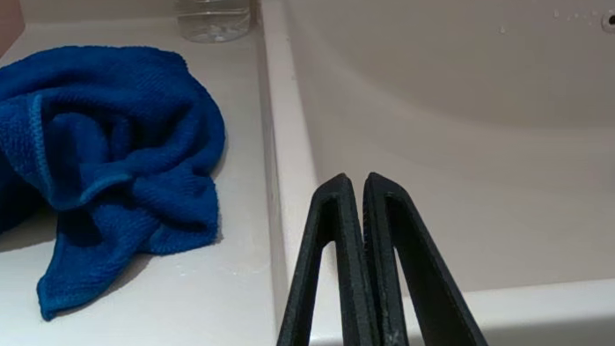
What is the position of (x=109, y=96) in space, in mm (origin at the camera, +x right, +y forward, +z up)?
(-98, 287, 37)

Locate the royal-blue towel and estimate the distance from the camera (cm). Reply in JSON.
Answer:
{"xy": [56, 158], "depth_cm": 24.5}

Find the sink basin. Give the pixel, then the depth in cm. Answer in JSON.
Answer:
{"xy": [500, 99], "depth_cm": 48.0}

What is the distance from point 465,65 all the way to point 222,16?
0.673ft

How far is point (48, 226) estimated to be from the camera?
27.6 cm

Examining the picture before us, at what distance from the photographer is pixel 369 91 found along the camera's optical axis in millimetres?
463

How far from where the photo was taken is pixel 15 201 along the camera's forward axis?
0.257 m

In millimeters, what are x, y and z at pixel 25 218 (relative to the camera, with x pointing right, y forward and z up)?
(-138, 278, -23)

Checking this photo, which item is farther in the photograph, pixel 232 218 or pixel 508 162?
pixel 508 162

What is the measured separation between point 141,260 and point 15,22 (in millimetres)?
389

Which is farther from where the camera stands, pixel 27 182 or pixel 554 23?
pixel 554 23

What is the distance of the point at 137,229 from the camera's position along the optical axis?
252 mm

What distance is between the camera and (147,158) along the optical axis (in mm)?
290

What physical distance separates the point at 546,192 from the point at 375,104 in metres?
0.146

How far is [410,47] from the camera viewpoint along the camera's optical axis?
0.460 metres

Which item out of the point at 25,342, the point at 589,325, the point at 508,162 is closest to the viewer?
the point at 589,325

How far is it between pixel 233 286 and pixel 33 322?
8.3cm

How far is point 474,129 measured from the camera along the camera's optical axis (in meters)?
0.481

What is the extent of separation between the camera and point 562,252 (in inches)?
14.31
